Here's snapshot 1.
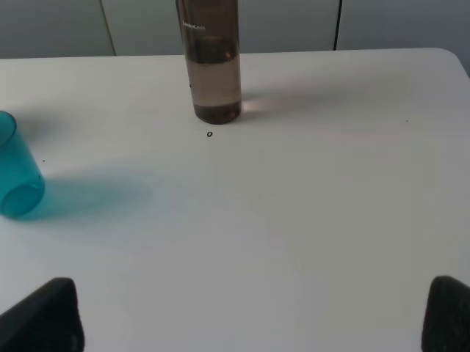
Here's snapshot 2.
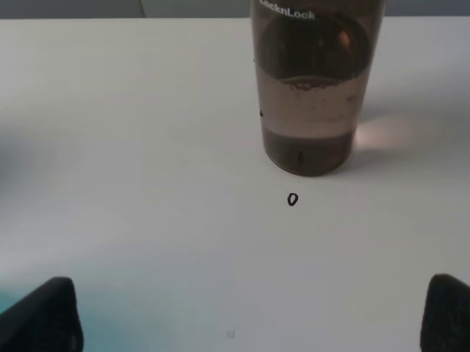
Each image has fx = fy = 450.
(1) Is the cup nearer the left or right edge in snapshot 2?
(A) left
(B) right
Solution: B
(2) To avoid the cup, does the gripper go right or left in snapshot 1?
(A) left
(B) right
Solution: B
